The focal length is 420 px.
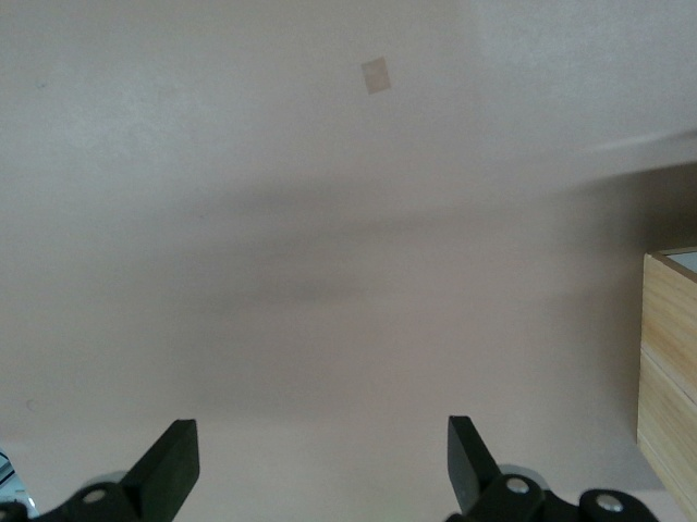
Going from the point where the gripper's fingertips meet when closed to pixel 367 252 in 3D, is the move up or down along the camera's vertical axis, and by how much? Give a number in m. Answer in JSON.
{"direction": "up", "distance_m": 0.077}

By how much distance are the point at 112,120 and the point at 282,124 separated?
0.20m

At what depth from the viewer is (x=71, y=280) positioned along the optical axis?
556 millimetres

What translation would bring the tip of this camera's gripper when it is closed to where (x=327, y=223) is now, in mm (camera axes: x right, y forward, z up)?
(-18, 314, 110)

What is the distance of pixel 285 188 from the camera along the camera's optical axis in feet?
1.55

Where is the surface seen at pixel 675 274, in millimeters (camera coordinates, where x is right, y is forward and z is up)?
(298, 385, -8)

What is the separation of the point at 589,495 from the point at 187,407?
23.66 inches

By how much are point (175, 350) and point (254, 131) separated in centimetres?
31.5

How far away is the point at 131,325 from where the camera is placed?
567 millimetres

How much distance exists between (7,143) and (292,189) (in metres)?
0.35

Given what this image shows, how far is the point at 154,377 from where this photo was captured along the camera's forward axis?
59.3 centimetres

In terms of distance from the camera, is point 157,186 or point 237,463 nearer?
point 157,186

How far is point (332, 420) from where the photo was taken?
0.57 m

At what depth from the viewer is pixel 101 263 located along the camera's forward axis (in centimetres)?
54.0

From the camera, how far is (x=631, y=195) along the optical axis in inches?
16.65

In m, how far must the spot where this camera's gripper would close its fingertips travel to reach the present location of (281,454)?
0.50

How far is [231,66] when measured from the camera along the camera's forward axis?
435 mm

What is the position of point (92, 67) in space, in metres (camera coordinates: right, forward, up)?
(-0.283, 0.455, 0.216)

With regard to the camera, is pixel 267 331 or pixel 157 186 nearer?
pixel 157 186

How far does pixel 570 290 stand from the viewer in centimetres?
46.5

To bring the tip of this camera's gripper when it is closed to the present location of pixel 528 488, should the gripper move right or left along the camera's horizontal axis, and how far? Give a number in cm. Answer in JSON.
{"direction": "right", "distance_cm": 5.3}

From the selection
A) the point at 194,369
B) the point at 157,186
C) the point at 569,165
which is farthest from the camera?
the point at 194,369

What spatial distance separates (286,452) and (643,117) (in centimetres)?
59.0

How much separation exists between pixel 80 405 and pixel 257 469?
0.938 ft

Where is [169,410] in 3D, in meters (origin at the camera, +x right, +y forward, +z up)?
(-0.266, 0.610, -0.211)

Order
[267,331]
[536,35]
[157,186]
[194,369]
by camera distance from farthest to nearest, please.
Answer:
[194,369] → [267,331] → [157,186] → [536,35]
